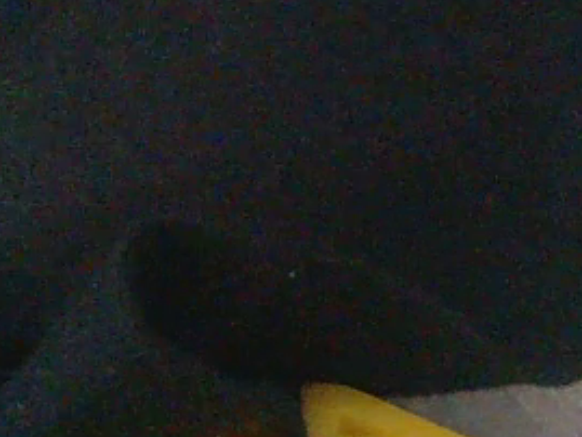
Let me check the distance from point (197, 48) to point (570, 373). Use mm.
60 mm
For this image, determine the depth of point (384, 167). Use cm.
10.1 cm
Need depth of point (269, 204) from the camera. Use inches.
4.1 in
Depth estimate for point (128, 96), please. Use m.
0.106 m
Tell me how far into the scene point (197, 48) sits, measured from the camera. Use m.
0.102 m
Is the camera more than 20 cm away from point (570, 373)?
nope
